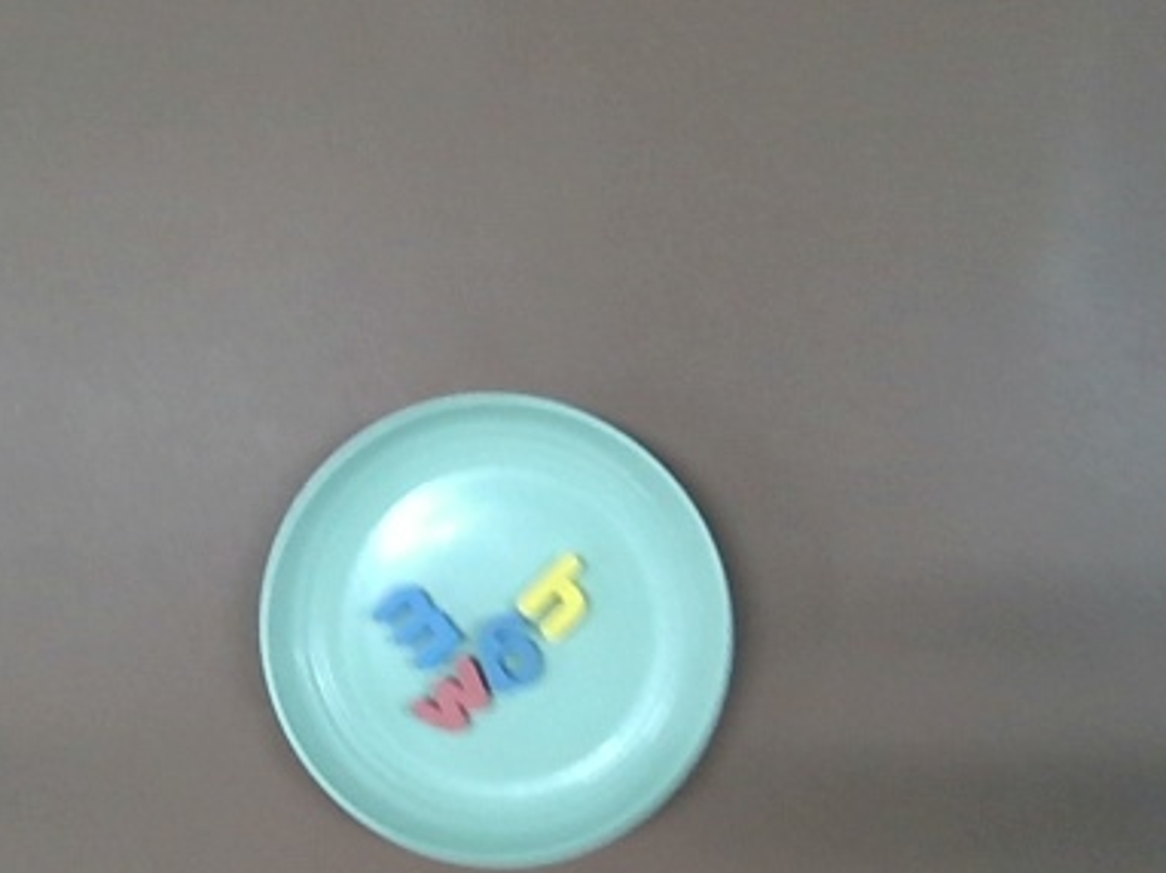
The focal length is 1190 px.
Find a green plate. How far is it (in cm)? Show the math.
Position in the image: (499, 612)
Endpoints: (260, 630), (731, 630)
Size in pixels = 731 - 260 = 471 px
Physical size ~ 20.0 cm
Depth = focal length * physical size / size in pixels = 1190 * 20.0 / 471 = 50.5 cm
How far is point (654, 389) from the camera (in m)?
0.51
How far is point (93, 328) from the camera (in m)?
0.54
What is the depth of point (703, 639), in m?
0.50
